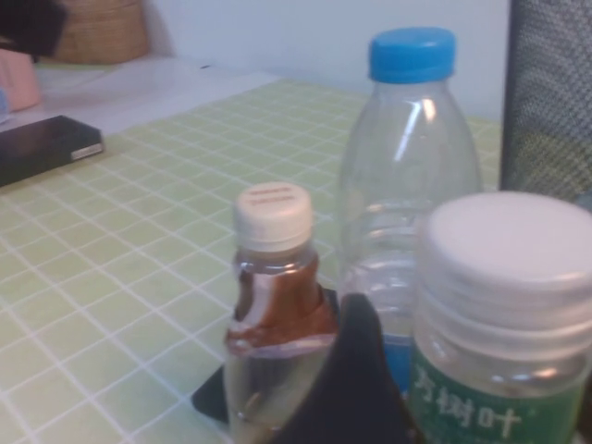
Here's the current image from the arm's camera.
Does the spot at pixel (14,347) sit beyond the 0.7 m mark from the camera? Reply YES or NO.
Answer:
NO.
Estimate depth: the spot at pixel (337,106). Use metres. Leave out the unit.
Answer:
0.765
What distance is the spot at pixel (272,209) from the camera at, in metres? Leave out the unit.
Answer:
0.217
